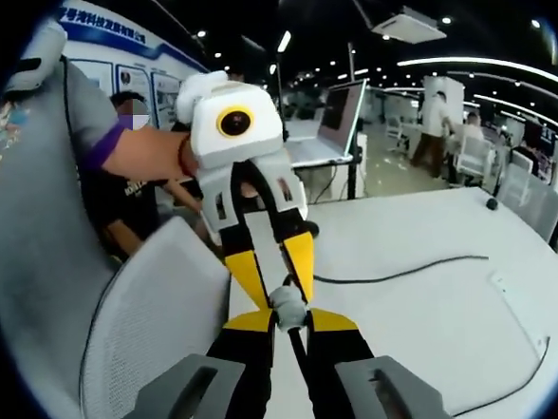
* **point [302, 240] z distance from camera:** 0.142 meters
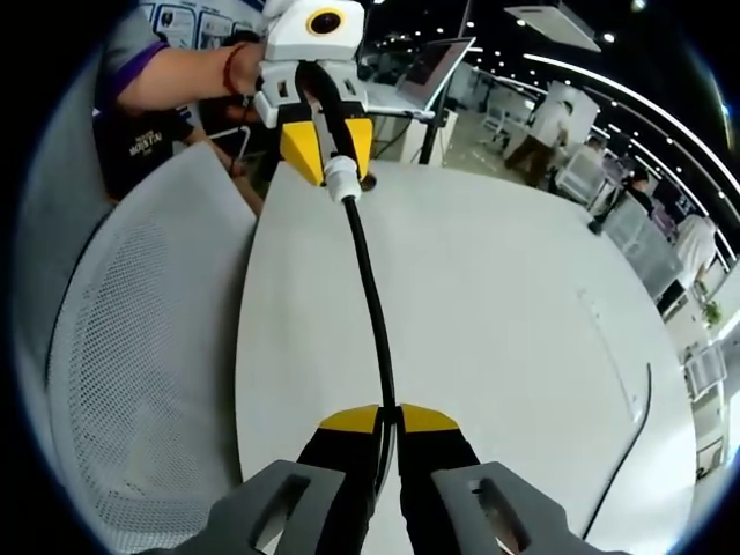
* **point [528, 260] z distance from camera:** 0.404 meters
